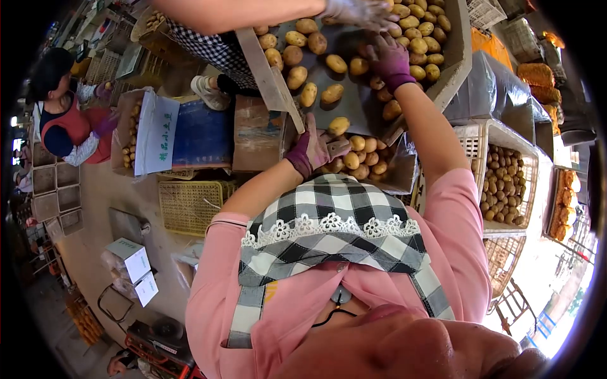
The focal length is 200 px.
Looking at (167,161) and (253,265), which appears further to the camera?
(167,161)

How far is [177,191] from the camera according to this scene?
1.070 m

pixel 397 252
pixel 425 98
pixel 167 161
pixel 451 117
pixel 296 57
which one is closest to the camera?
pixel 397 252

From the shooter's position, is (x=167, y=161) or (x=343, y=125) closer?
(x=343, y=125)

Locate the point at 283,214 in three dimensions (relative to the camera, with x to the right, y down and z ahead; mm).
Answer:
(-26, 31, 243)

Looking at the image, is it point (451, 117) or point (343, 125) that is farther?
point (451, 117)

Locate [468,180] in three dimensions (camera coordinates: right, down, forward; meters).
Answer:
(0.236, -0.014, 0.207)

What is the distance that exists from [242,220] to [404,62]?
0.433 m

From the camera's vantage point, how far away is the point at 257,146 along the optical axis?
85.4 cm

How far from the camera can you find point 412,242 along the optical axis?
19.8 cm

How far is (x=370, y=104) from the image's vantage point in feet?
1.529

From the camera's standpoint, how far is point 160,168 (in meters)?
0.828

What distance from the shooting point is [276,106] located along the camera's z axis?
0.352 metres

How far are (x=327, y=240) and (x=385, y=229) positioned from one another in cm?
7.2

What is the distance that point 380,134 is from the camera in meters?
0.487

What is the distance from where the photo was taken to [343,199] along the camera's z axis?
10.56 inches

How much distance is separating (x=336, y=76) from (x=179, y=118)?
892 millimetres

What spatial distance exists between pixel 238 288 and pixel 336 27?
56.4 centimetres

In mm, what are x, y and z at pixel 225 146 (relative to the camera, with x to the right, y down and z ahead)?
(-389, -214, 889)

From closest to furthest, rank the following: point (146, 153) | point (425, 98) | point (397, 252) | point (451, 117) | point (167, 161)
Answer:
1. point (397, 252)
2. point (425, 98)
3. point (451, 117)
4. point (146, 153)
5. point (167, 161)

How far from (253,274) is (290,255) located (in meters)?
0.046

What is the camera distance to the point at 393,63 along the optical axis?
300 millimetres

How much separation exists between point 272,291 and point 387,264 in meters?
0.121
